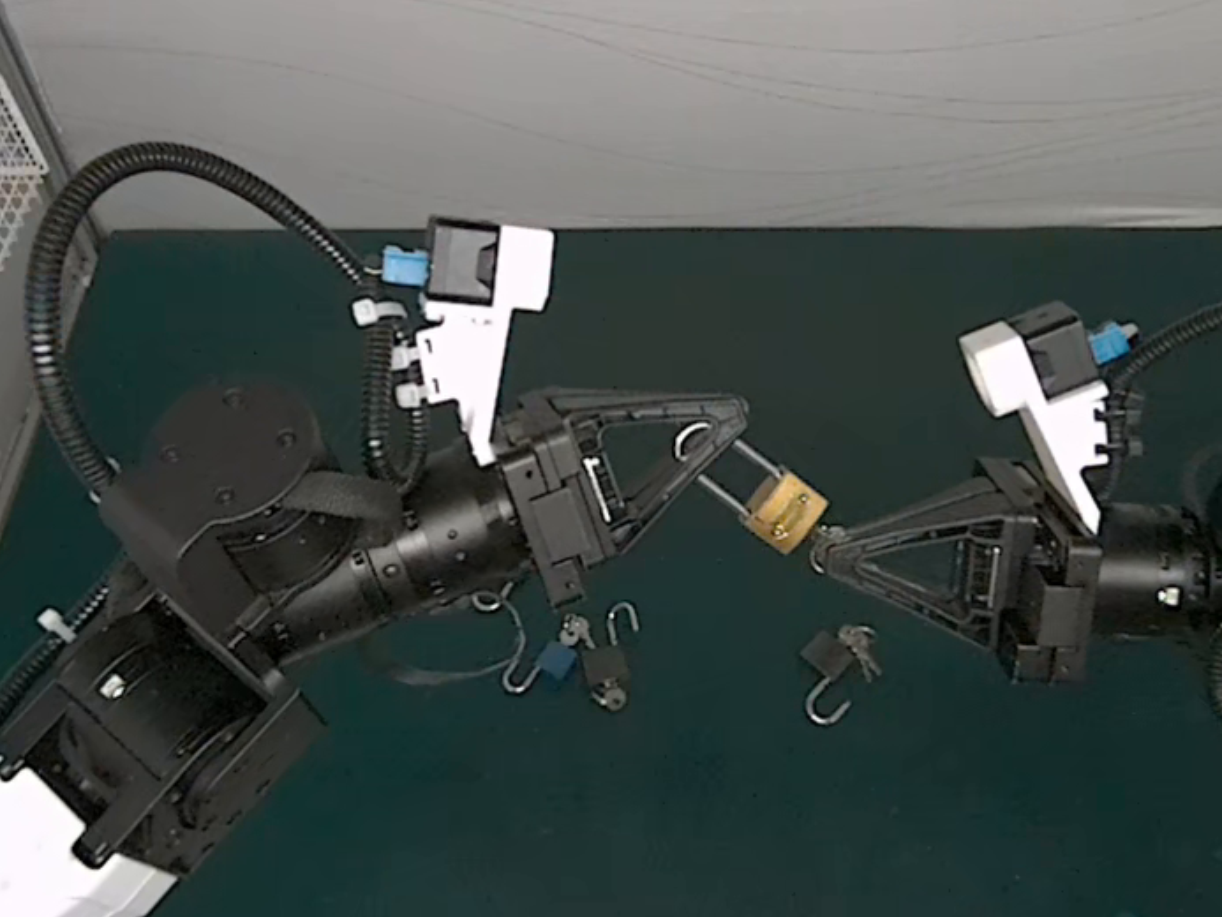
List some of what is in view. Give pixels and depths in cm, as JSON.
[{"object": "dark padlock", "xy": [609, 686], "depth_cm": 94.2}]
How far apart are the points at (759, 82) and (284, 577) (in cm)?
81.2
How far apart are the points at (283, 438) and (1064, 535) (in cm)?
31.3
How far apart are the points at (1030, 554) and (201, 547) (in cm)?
32.8
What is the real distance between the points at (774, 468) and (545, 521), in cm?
11.8
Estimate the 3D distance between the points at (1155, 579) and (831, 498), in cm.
13.8
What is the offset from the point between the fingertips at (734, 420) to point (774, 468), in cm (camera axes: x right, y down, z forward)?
1.8, 2.1, 1.1
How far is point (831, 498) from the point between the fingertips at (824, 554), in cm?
3.0
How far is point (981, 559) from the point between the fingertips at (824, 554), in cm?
6.7
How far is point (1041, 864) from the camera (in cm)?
86.9
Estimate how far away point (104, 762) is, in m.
0.446
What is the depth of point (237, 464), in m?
0.417
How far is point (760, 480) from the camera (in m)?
0.545
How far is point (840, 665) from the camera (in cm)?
95.3
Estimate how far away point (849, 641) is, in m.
0.964
